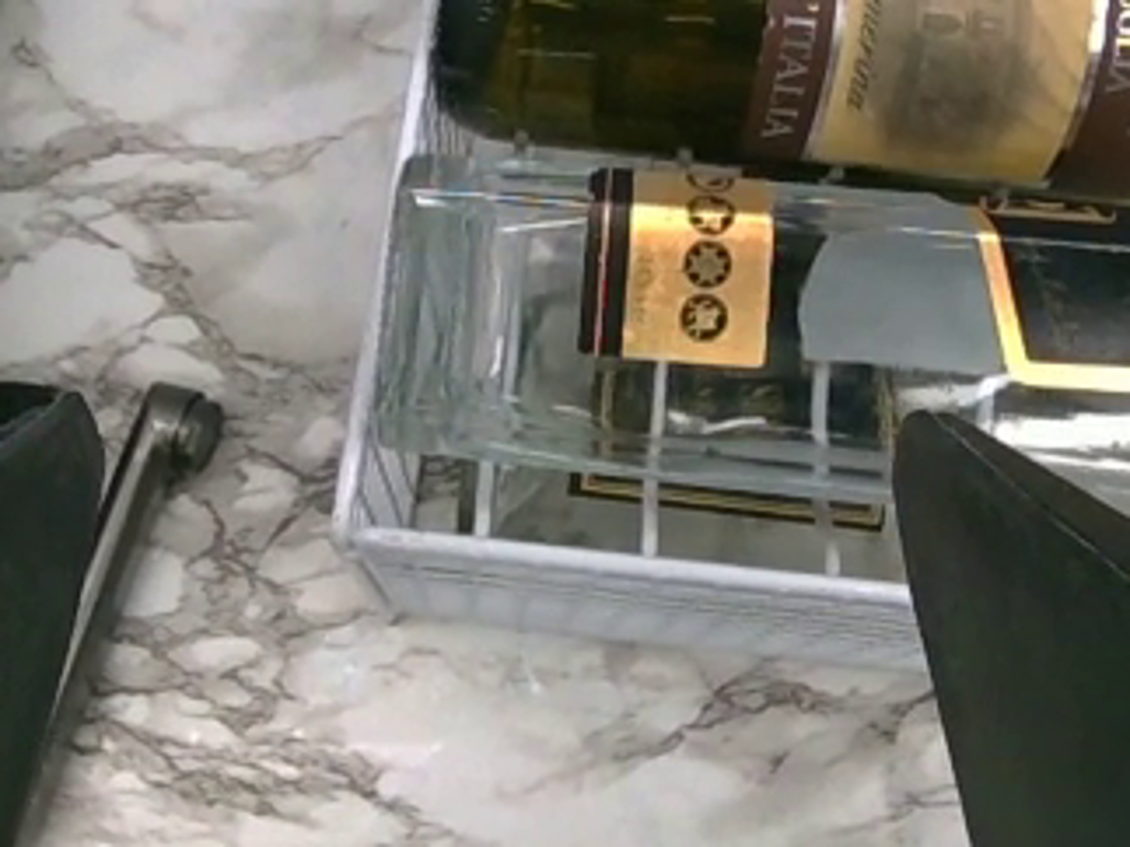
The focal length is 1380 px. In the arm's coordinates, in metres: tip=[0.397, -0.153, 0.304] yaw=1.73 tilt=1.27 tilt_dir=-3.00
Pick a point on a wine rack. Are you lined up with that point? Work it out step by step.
Wine rack: pixel (582, 568)
Spot straight below the gripper: (487, 699)
Gap right in the picture ≈ 0.019 m
Gap up in the picture ≈ 0.012 m
Picture right, in the arm's axes = (cos(yaw), sin(yaw)) = (cos(1.73), sin(1.73)) = (-0.159, 0.987)
Picture up, in the arm's axes = (-sin(yaw), cos(yaw)) = (-0.987, -0.159)
Move = gap right * picture right + gap up * picture up = 0.019 * (-0.159, 0.987) + 0.012 * (-0.987, -0.159) = (-0.015, 0.017) m
Goal = tip + move = (0.397, -0.153) + (-0.015, 0.017) = (0.382, -0.136) m
Distance to move = sqrt((-0.015)^2 + 0.017^2) = 0.023 m
Lined up (within 0.02 m)? 0.023 >= 0.02, so no
